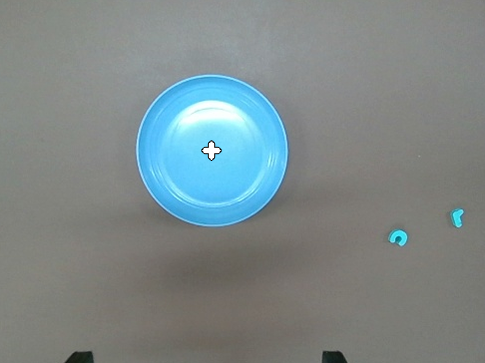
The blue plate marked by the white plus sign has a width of 20 centimeters.
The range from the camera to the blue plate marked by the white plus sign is 52 centimeters.
